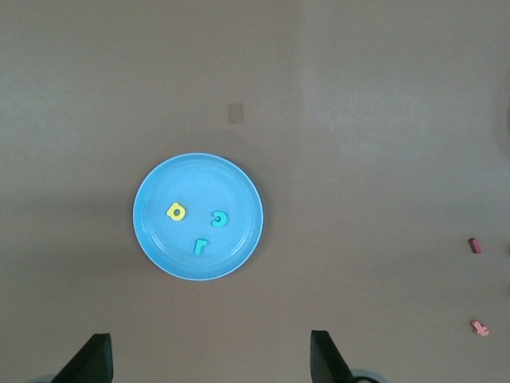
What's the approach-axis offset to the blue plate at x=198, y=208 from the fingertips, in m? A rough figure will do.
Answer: 0.37 m
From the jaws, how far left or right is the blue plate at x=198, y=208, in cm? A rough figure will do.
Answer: 5 cm to the left
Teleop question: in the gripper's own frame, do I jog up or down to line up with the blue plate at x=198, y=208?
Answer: up
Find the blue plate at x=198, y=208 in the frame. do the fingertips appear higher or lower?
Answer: lower
